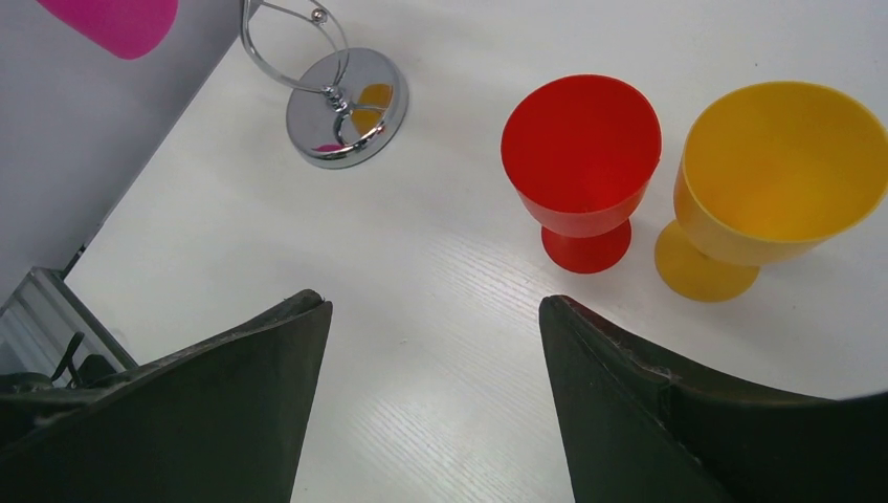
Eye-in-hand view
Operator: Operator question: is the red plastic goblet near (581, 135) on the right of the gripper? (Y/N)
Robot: Y
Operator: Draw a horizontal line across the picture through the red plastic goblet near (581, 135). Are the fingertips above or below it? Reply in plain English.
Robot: The fingertips appear below the red plastic goblet near (581, 135) in the picture.
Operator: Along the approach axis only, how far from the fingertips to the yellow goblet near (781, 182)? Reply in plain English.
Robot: Estimated 110 mm.
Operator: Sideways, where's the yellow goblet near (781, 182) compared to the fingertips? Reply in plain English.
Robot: Should be 195 mm right.
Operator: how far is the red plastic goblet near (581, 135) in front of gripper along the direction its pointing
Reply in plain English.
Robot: The red plastic goblet near (581, 135): 146 mm.
